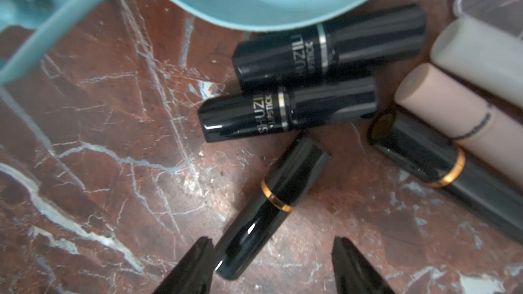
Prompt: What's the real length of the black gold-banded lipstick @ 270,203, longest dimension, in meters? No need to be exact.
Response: 0.08 meters.

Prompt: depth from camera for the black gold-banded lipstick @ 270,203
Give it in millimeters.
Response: 95 millimeters.

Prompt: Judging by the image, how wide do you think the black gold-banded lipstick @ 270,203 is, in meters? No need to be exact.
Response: 0.02 meters.

